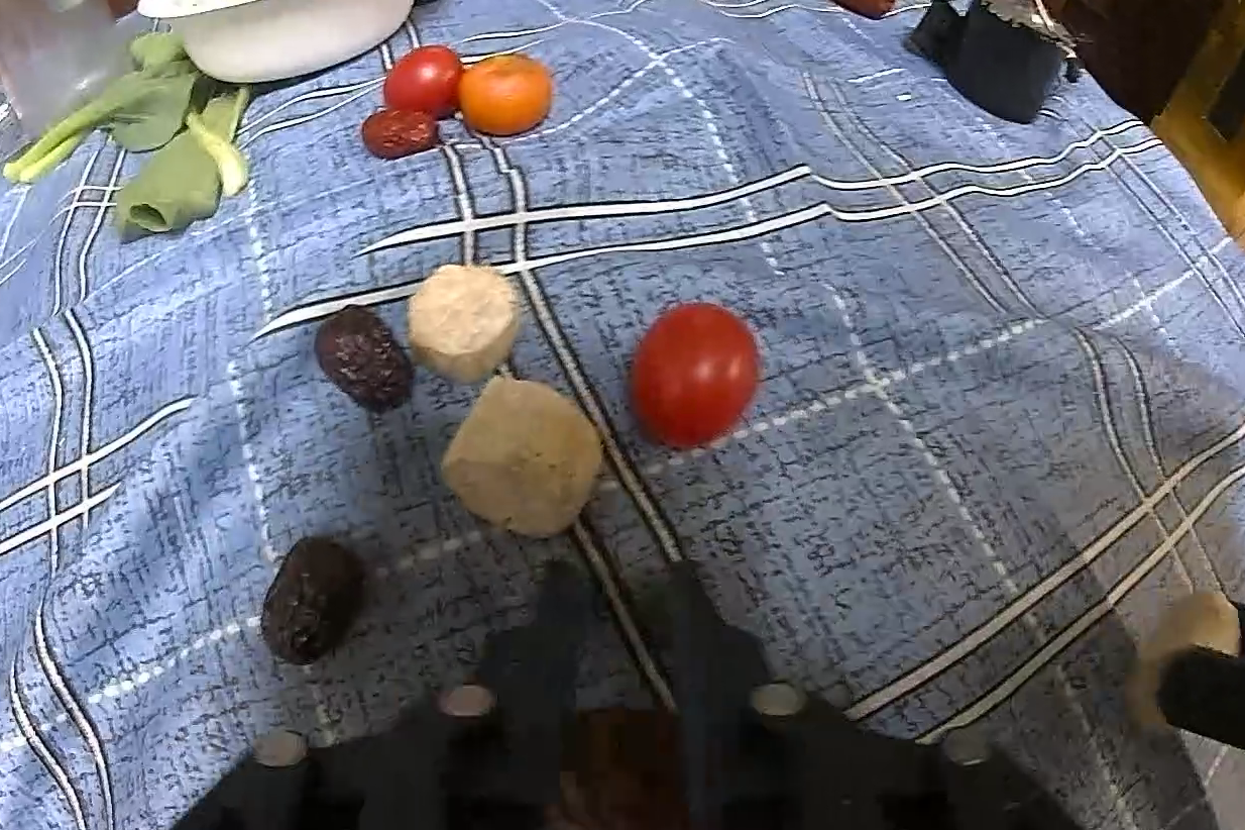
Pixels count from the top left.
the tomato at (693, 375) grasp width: 1.1 inches.
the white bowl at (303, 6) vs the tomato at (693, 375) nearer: The tomato.
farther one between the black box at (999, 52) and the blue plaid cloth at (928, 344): The black box.
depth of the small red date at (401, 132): 7.4 inches.
